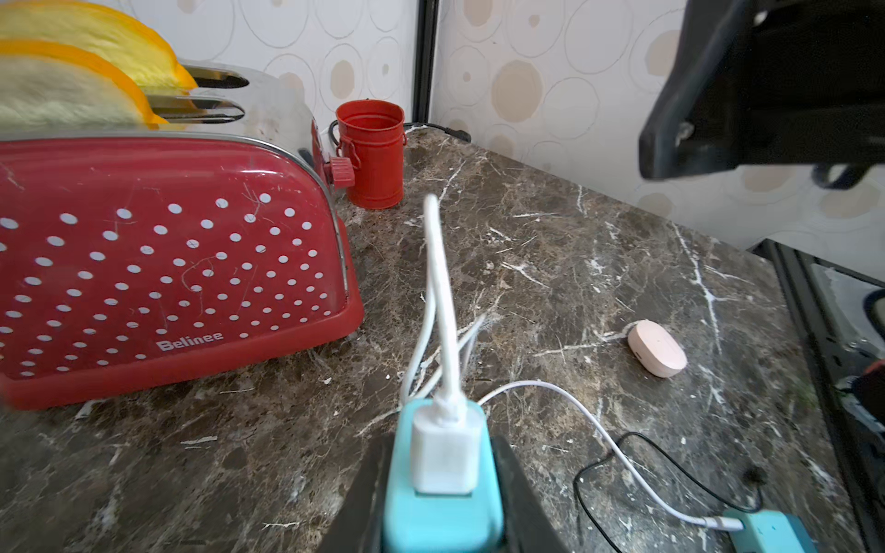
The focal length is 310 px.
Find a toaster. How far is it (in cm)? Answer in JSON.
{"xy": [176, 267], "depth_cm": 20.5}
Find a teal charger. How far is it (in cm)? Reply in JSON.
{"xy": [428, 523], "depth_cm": 6.2}
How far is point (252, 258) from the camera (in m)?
0.221
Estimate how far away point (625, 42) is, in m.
0.507
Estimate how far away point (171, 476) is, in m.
0.234
